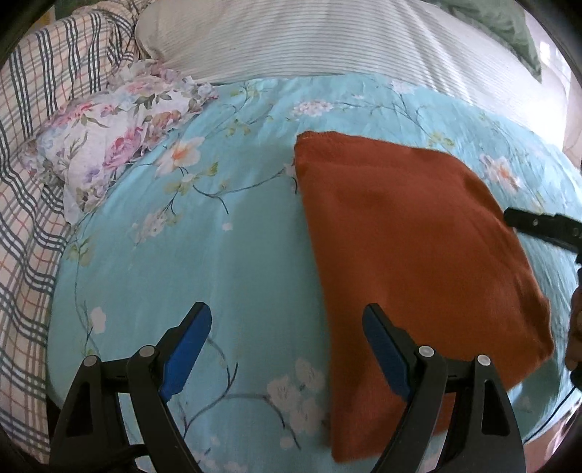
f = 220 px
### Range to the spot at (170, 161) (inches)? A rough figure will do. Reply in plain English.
Its depth is about 13in.

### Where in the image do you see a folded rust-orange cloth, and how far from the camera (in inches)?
(407, 240), 6in

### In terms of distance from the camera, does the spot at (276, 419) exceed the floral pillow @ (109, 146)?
no

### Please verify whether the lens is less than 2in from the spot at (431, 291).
no

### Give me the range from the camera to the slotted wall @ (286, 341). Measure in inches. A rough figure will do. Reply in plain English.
The camera can't see the slotted wall from here.

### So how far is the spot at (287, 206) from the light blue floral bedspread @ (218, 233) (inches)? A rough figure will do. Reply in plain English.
Roughly 3in in a straight line.

